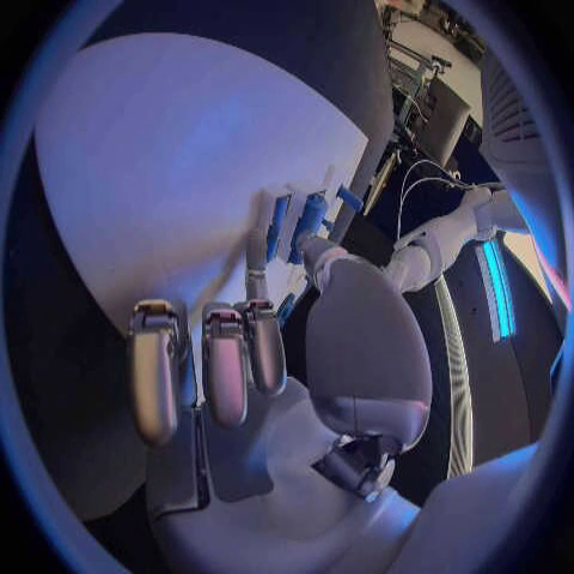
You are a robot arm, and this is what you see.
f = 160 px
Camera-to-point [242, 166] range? roughly 8 centimeters
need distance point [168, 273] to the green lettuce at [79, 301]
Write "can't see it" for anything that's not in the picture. can't see it
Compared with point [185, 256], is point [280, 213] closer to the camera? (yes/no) no
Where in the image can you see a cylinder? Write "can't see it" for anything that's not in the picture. [309, 217]
